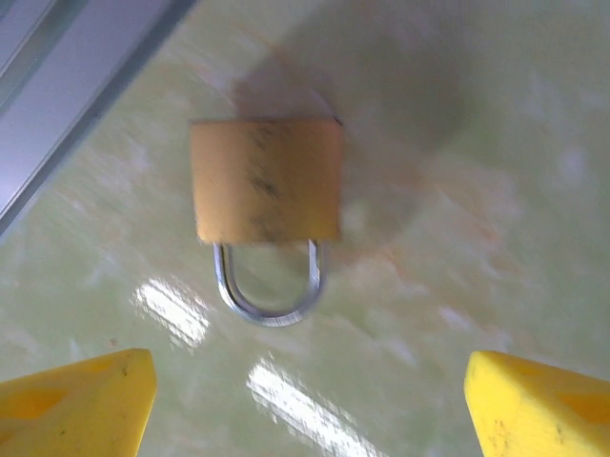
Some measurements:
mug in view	No
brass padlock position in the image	[267, 181]
